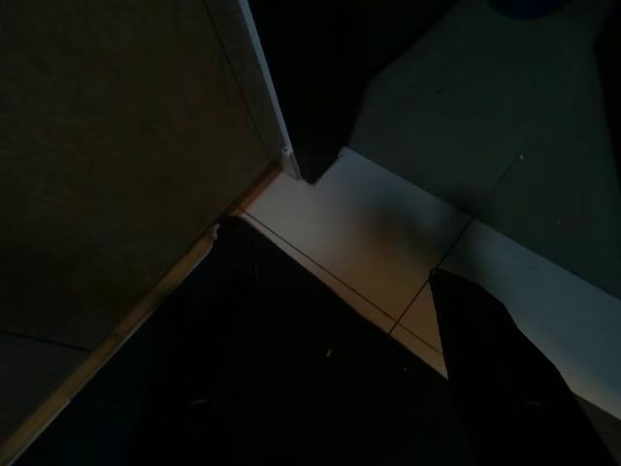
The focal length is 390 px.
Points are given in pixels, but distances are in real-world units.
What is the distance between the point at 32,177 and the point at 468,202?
0.779 m

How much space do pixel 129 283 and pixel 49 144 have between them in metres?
0.316

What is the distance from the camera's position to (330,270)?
0.824m

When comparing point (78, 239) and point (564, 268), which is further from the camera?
point (564, 268)

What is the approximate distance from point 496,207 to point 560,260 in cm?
16.0

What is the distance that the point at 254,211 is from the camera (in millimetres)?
924

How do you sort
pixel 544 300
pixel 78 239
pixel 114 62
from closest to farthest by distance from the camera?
pixel 114 62 → pixel 78 239 → pixel 544 300

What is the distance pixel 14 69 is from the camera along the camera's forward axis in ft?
1.343

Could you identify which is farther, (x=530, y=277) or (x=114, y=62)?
(x=530, y=277)

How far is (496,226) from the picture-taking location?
0.818m

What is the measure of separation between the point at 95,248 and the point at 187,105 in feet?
0.872

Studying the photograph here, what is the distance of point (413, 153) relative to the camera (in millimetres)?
932

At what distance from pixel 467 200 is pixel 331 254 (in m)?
0.320

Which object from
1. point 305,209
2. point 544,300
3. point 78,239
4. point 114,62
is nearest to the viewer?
point 114,62

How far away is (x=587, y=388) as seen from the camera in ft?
2.080

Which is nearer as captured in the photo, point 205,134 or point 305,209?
point 205,134

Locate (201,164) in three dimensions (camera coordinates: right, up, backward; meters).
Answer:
(-0.199, 0.109, -0.699)

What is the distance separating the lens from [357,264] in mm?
823

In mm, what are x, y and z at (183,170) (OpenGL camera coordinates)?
(-222, 95, -673)

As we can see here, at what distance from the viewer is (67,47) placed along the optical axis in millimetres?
434

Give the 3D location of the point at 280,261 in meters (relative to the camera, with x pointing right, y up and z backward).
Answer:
(-0.069, -0.078, -0.848)

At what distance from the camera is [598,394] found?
24.71 inches

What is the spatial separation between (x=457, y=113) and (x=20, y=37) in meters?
0.872
